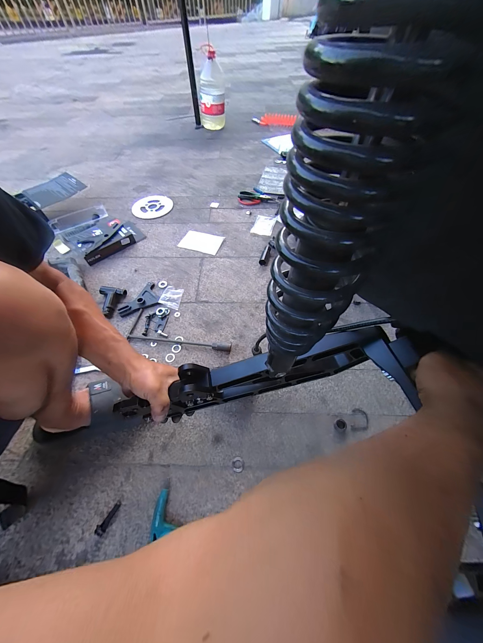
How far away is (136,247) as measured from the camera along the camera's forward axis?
2.571 ft

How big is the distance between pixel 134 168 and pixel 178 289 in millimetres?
846

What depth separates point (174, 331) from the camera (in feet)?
2.001

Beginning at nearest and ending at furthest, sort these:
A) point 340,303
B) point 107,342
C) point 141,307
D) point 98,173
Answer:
point 340,303
point 107,342
point 141,307
point 98,173

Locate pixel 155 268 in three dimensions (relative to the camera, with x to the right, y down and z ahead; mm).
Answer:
(-286, -176, 731)

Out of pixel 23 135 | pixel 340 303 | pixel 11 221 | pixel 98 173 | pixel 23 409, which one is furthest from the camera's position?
pixel 23 135

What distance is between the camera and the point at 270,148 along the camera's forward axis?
3.929 ft

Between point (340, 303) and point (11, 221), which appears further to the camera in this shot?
point (11, 221)

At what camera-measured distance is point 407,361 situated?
10.27 inches

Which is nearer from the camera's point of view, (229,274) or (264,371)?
(264,371)

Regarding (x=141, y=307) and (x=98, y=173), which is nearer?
(x=141, y=307)

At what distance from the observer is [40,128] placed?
1.352m

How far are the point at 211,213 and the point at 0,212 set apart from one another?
763 millimetres

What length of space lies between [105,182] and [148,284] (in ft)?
2.382

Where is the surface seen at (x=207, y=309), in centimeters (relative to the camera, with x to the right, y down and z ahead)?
(-9.8, -3.6, 64.9)

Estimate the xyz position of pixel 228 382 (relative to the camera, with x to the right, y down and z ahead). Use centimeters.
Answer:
(-1.8, 8.2, 30.9)

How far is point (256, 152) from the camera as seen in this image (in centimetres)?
116.4

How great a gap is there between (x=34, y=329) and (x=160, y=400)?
16.8 centimetres

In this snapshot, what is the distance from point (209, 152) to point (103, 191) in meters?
0.584

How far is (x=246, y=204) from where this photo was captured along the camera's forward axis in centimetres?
91.5

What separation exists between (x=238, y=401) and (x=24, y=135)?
6.885ft

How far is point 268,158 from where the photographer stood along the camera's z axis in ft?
3.715

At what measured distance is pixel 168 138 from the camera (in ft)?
4.326
